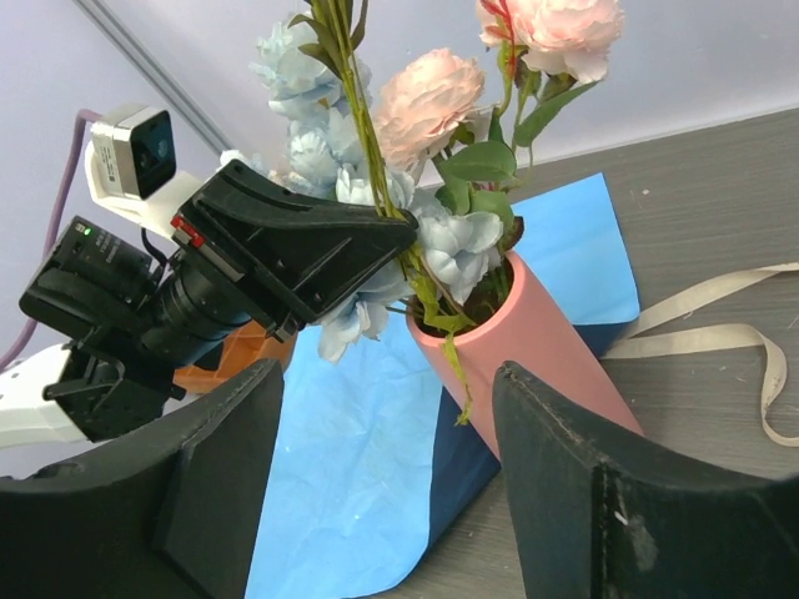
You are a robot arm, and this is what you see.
how much distance between gripper fingers and the salmon-pink vase at pixel column 527, row 336
a: 45 millimeters b: 97 millimeters c: 448 millimeters d: 209 millimeters

d

how much distance between gripper fingers and the pink bloom at pixel column 432, row 92
a: 187 millimeters b: 132 millimeters

a

